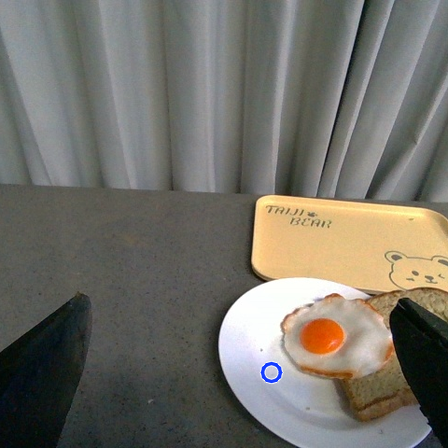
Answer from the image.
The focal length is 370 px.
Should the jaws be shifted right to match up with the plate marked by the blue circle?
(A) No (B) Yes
B
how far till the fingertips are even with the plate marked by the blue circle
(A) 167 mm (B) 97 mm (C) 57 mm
A
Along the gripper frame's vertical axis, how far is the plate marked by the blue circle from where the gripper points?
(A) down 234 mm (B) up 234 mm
A
